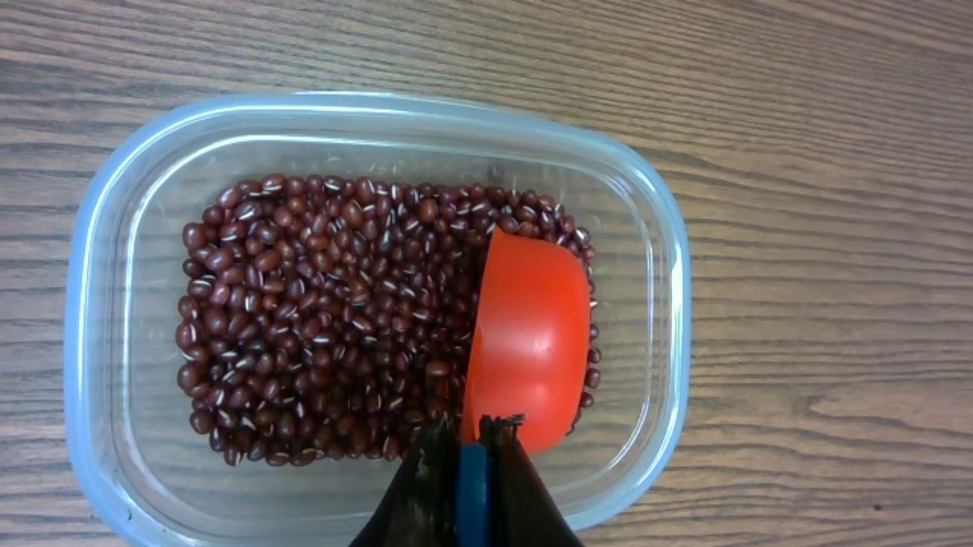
Distance of the container near (171, 499) relative to the orange scoop near (525, 377)? (Unit: cm) Return JSON.
Answer: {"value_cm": 8.7}
What's the biggest dimension of the orange scoop? (Unit: cm) Return JSON.
Answer: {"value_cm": 4.8}
